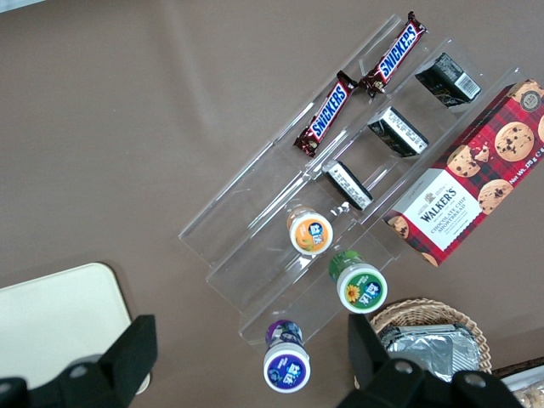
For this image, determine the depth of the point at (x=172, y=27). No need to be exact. 54 centimeters.
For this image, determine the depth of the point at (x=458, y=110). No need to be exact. 52 centimeters.
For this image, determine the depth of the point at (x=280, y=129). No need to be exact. 56 centimeters.
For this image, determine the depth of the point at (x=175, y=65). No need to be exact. 55 centimeters.
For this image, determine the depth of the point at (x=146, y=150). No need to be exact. 56 centimeters.
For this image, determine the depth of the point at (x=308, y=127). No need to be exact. 50 centimeters.
